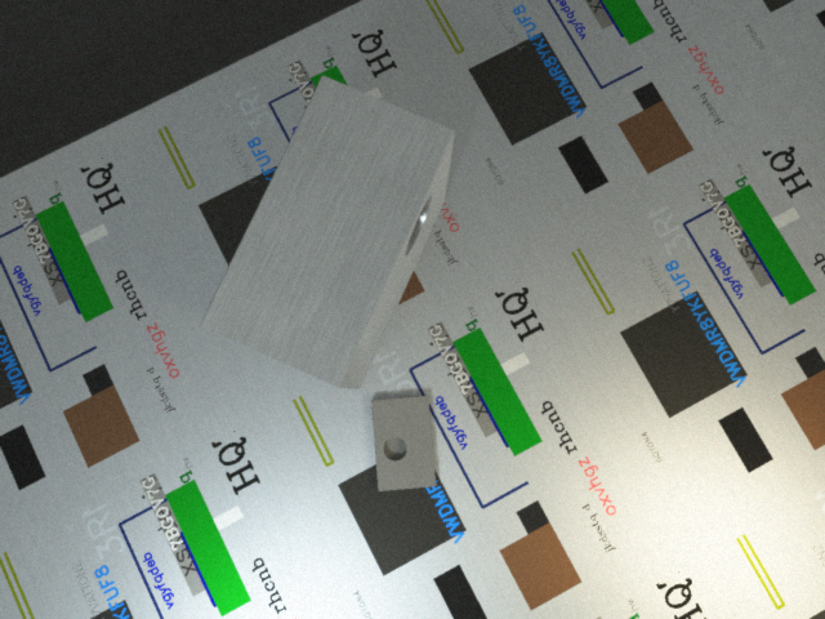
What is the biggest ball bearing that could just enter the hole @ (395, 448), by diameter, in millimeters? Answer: 16
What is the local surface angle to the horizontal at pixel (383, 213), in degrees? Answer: 0
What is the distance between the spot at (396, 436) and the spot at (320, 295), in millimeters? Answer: 144
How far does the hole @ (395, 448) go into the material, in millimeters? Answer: 7
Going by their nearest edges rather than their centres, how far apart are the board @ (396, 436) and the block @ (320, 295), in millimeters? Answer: 11
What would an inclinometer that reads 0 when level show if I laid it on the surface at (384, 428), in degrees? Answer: 0
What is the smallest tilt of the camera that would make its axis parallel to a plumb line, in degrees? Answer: 8
